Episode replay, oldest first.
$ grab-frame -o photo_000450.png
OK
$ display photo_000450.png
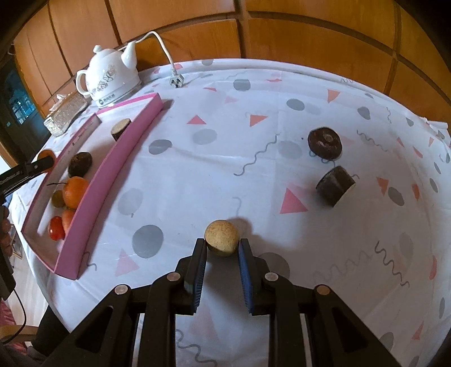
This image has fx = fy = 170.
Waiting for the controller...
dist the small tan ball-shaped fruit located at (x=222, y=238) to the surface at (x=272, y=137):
14.3 cm
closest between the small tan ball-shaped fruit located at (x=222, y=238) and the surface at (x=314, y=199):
the small tan ball-shaped fruit located at (x=222, y=238)
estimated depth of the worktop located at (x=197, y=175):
17.3 cm
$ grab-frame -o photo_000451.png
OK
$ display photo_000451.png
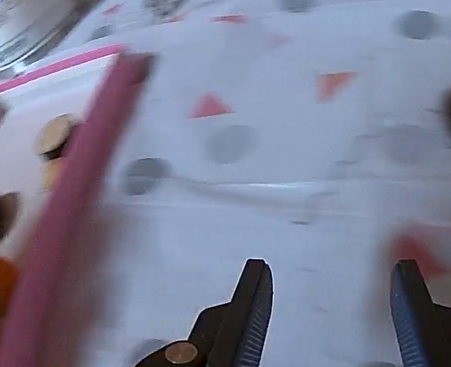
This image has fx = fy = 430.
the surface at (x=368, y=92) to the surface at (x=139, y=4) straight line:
30.6 cm
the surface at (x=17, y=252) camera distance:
27.0 cm
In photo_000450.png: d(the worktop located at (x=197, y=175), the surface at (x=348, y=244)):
15.8 cm
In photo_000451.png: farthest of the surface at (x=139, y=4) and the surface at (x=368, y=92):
the surface at (x=139, y=4)
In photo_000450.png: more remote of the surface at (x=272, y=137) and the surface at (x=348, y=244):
the surface at (x=272, y=137)
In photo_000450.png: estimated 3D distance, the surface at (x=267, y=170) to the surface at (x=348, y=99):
23.4 cm
